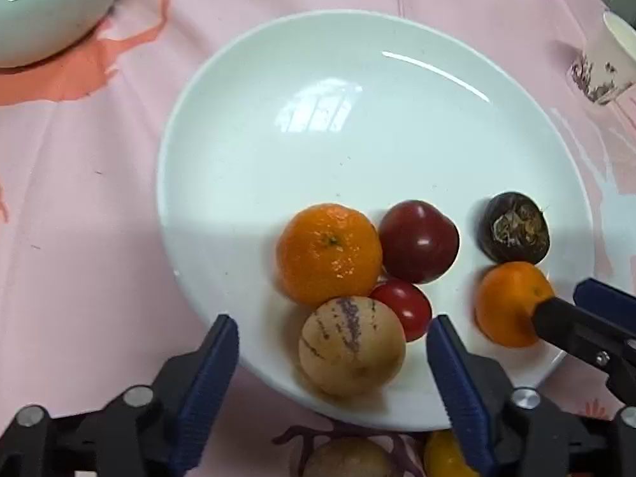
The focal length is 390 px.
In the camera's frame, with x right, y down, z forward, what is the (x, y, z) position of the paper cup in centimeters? [25.4, -14.5, 25.8]
